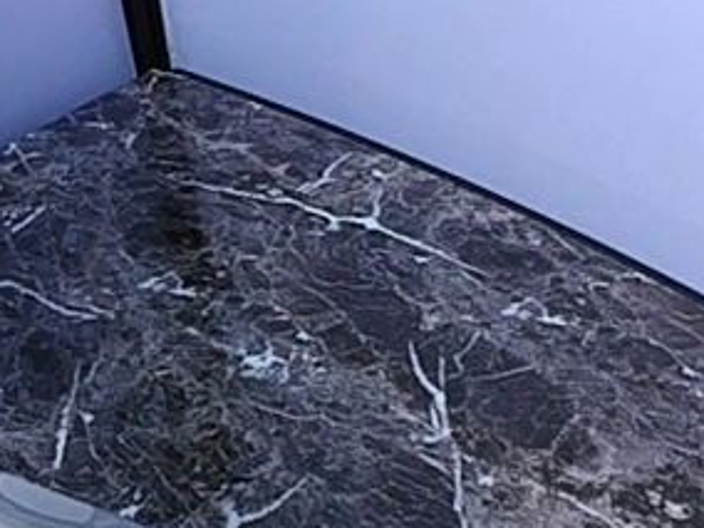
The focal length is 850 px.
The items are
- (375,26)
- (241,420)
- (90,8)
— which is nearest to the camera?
(241,420)

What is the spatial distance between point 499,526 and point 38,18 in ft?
2.15

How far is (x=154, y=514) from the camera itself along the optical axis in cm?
43.2

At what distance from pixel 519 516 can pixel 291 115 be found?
0.48m

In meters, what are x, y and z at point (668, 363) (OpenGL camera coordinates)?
(0.205, -0.057, -0.522)

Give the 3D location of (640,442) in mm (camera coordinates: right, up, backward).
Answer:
(171, -98, -472)

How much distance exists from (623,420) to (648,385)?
0.04 meters

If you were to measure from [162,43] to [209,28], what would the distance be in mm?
82

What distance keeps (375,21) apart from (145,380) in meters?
0.36

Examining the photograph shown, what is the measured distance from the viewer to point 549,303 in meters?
0.57

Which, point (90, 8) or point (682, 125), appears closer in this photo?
point (682, 125)

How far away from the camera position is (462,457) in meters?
0.47

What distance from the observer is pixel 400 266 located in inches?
23.53

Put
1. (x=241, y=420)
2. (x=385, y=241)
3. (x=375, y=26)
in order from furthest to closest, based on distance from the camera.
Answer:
(x=375, y=26) → (x=385, y=241) → (x=241, y=420)

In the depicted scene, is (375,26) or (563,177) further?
(375,26)

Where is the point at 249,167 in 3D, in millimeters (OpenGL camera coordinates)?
(-84, 81, -706)

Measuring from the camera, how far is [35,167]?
727 mm

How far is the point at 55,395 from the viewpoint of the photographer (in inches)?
19.87

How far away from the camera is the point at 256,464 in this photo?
46.1cm

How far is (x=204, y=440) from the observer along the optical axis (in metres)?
0.47

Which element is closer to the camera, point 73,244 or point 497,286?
point 497,286

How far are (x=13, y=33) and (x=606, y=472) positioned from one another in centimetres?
66.6

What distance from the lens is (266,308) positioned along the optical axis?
0.56 meters
